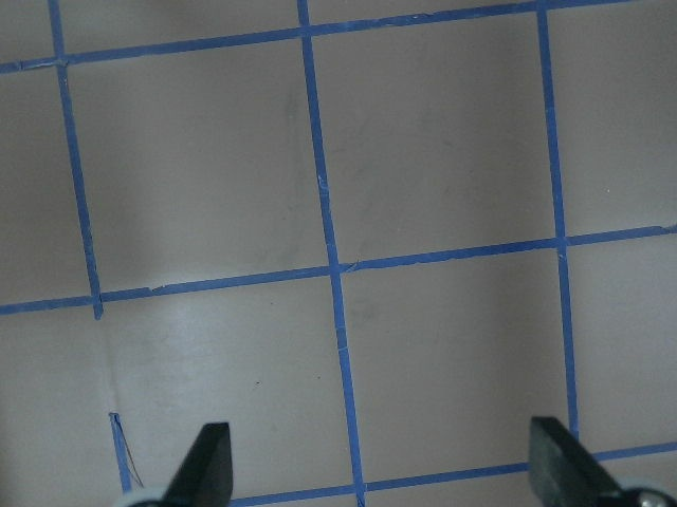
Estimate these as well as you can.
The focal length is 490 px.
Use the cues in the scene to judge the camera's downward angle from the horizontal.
about 85°
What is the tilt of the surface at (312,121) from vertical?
about 90°
